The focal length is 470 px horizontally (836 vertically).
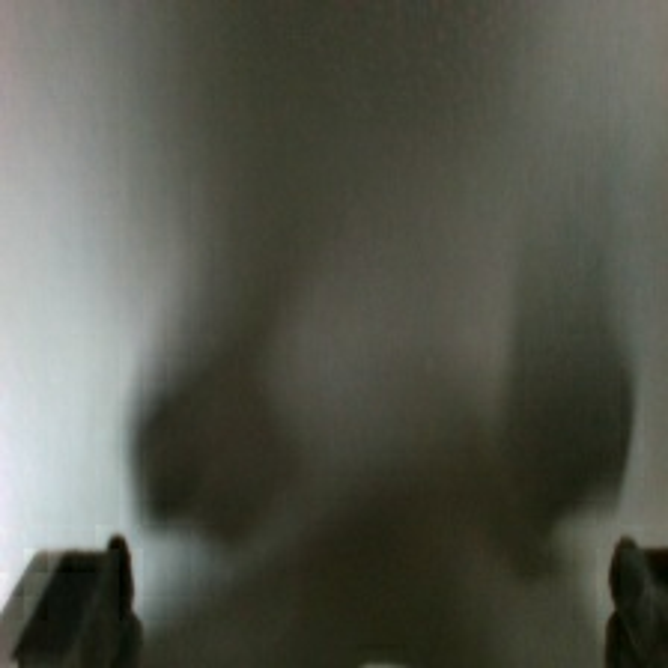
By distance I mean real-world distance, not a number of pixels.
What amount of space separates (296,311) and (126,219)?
0.030 metres

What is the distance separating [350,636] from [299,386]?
3.4cm

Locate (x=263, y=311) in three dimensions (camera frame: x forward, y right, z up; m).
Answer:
(0.084, -0.013, 0.002)

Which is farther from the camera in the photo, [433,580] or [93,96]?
[433,580]

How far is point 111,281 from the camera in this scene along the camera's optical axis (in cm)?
8.2

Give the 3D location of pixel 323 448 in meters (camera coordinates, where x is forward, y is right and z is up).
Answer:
(0.090, -0.003, -0.013)

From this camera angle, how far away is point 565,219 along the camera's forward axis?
0.081 metres

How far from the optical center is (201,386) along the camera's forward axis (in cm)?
8.7

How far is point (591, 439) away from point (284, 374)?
0.059 m

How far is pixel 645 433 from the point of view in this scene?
0.090m

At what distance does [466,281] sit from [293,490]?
4.0cm

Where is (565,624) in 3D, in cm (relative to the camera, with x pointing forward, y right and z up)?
(10.0, 4.8, -3.5)

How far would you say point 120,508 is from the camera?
0.092m

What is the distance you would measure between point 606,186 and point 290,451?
62mm

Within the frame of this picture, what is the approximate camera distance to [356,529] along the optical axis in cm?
9.4

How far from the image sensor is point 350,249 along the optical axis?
0.082m

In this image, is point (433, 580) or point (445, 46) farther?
point (433, 580)

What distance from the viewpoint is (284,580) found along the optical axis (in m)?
0.096

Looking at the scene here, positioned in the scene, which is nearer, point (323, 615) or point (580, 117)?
point (580, 117)

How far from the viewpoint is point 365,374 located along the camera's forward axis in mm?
87

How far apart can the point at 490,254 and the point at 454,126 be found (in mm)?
14
